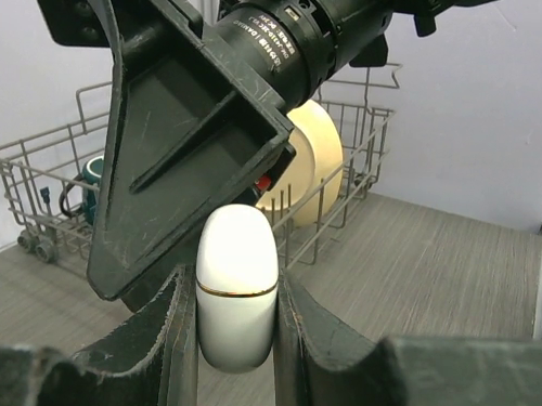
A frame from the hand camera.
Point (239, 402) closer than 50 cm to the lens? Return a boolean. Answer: True
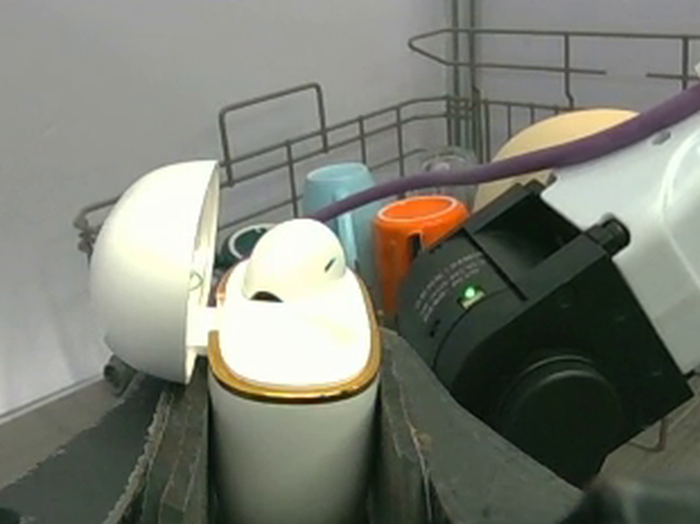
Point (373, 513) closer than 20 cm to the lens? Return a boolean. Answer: True
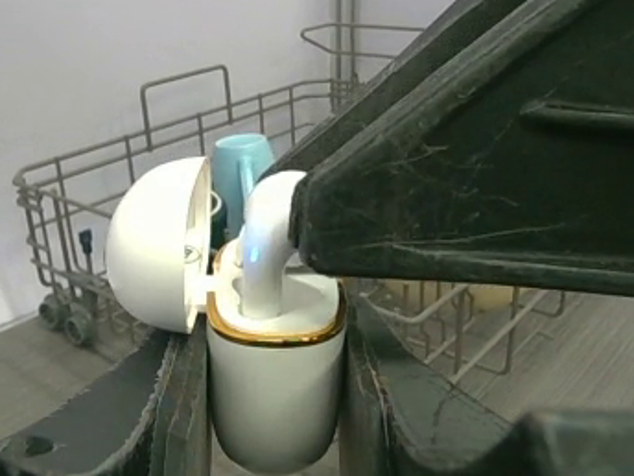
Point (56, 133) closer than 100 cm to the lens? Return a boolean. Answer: True
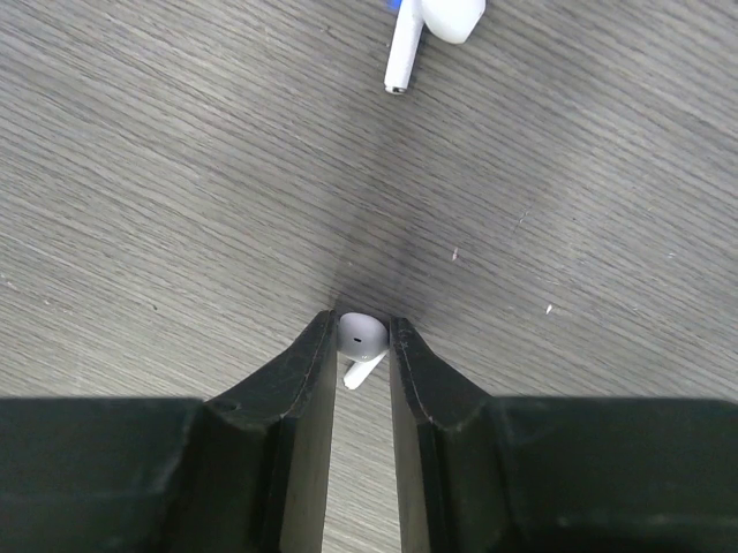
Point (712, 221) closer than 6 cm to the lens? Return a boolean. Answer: False
